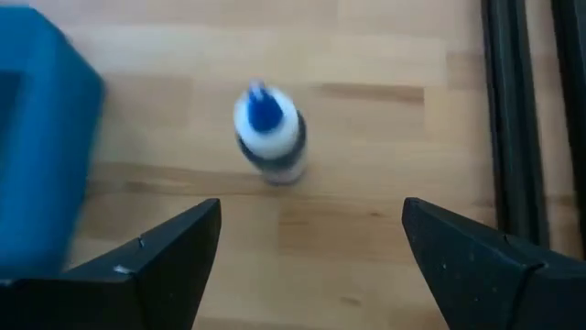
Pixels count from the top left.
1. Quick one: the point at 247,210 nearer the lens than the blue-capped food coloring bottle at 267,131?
no
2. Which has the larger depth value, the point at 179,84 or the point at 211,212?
the point at 179,84
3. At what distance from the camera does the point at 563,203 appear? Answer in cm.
about 21.1 centimeters
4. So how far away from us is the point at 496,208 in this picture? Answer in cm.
about 21.0 centimeters
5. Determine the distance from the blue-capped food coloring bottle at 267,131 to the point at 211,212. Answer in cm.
about 5.6 centimeters
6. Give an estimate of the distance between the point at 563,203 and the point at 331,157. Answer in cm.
about 16.7 centimeters
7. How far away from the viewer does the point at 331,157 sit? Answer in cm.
about 22.4 centimeters
